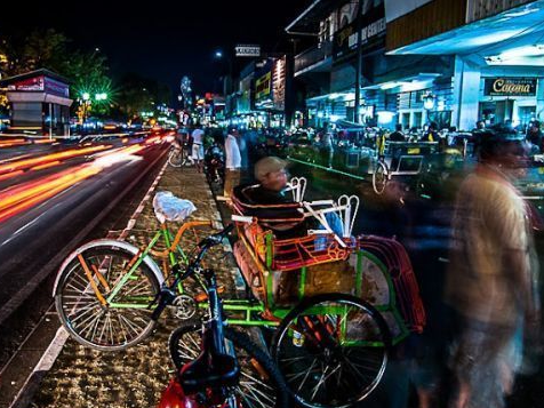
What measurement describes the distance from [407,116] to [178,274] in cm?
2704

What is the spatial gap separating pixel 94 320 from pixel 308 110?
44.6 meters

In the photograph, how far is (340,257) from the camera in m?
3.37

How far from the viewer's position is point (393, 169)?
13.8m

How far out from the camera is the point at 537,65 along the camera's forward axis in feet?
70.5

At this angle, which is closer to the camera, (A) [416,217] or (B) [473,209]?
(B) [473,209]

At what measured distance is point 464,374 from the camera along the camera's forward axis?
3.18 meters

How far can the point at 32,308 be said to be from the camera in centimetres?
469

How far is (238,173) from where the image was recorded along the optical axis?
11828 mm

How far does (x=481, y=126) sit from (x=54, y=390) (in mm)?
18598

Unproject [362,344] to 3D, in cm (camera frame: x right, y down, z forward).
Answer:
(69, 110, 361)

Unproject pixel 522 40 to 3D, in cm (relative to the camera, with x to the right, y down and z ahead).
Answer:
(934, -622, 1729)

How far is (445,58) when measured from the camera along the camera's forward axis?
2198 centimetres

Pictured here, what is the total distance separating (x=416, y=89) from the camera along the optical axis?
26530 mm

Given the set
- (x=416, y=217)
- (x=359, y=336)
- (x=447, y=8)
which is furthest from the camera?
(x=447, y=8)

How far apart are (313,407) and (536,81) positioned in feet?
69.8

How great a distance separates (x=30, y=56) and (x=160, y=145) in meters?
16.2

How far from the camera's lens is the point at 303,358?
13.4 ft

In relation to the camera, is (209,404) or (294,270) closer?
(209,404)

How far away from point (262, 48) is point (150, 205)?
65.4m

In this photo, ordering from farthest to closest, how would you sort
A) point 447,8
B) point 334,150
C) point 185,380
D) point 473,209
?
point 334,150 > point 447,8 > point 473,209 > point 185,380

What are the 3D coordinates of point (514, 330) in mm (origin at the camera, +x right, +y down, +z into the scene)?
(1534, 803, 3078)
